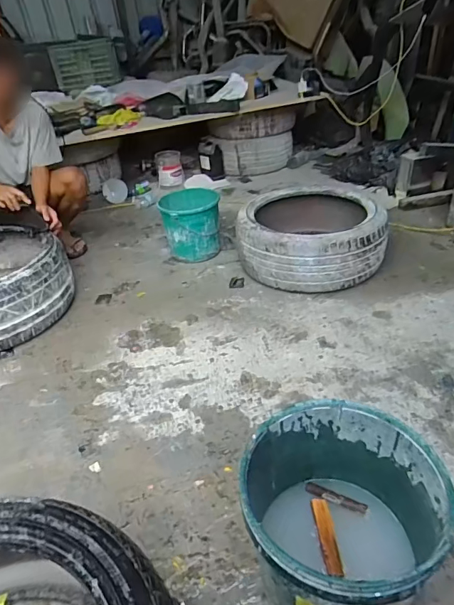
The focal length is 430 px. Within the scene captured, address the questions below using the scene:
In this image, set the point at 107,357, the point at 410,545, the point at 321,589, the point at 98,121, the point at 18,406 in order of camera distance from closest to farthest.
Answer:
1. the point at 321,589
2. the point at 410,545
3. the point at 18,406
4. the point at 107,357
5. the point at 98,121

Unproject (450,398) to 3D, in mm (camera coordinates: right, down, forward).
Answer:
(612, 263, 1187)

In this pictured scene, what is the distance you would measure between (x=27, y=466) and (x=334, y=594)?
856 mm

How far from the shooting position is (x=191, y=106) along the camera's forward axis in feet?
8.367

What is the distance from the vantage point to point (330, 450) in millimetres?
838

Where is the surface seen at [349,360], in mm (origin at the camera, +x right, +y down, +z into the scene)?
(380, 180, 1351)

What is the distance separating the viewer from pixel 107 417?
1.232 m

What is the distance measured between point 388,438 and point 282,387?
538 mm

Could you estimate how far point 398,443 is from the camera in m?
0.741

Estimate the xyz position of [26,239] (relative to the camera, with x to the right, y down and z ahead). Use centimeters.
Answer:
(-86.9, -27.5, 187.5)

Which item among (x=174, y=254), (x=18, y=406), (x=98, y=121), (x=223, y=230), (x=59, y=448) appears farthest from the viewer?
(x=98, y=121)

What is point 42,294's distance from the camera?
5.111 feet

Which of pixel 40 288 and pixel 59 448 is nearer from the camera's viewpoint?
pixel 59 448

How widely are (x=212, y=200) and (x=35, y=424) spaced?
1192 millimetres

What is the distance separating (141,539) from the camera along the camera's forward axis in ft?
3.049

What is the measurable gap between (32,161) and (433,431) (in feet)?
6.370

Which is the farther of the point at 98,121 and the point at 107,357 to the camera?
the point at 98,121

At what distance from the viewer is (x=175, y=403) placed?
1.261 meters

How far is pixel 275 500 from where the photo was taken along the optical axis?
84.0cm

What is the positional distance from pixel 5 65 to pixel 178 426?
1.609 metres

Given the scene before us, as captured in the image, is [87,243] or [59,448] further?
[87,243]

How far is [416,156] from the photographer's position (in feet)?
7.186

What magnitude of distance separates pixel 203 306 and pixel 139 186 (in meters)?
1.477
